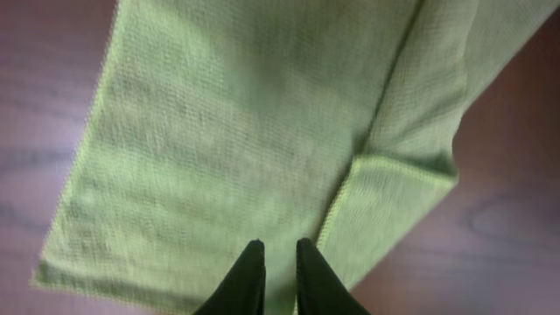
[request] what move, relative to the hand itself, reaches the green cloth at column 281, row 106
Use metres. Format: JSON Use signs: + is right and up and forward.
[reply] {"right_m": 0.00, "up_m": 0.03, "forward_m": 0.09}
